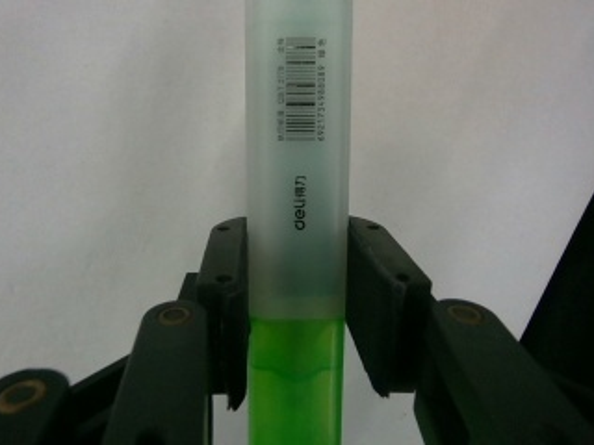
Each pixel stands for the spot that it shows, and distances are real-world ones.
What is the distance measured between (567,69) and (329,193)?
162 millimetres

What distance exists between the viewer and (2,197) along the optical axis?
0.395 ft

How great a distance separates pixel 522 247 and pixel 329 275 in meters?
0.133

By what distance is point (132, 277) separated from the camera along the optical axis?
0.133 m

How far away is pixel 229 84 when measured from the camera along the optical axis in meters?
0.140

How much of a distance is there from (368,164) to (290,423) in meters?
0.101

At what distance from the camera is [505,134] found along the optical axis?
0.576 ft

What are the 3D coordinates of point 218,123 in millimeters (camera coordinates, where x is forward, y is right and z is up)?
(140, -28, 35)

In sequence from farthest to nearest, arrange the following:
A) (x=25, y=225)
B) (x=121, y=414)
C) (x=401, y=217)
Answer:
(x=401, y=217), (x=25, y=225), (x=121, y=414)

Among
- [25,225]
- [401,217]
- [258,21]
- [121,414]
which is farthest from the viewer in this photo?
[401,217]

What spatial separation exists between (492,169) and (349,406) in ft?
0.371

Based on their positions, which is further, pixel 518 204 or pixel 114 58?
pixel 518 204

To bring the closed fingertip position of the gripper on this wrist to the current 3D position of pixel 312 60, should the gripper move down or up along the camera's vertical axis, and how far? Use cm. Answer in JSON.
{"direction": "up", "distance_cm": 3.8}

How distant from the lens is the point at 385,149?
159 mm

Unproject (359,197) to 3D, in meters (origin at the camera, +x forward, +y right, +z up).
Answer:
(0.157, 0.023, 0.010)

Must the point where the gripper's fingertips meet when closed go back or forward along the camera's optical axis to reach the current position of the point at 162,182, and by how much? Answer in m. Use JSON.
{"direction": "forward", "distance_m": 0.022}

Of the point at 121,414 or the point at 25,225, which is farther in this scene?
the point at 25,225

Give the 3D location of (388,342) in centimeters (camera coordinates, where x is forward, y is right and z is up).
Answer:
(6.9, 1.5, -2.0)

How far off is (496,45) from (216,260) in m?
0.159

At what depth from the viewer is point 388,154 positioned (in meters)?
0.160

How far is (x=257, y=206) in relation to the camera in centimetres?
8.1

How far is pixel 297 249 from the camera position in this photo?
8.1 cm

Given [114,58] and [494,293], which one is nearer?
[114,58]

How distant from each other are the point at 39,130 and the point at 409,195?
135mm

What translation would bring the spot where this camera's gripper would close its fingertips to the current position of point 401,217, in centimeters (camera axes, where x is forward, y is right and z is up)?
(5.0, 4.1, 0.8)

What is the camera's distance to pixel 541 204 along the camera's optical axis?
0.183 metres

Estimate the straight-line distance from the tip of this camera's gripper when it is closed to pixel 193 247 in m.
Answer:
0.045
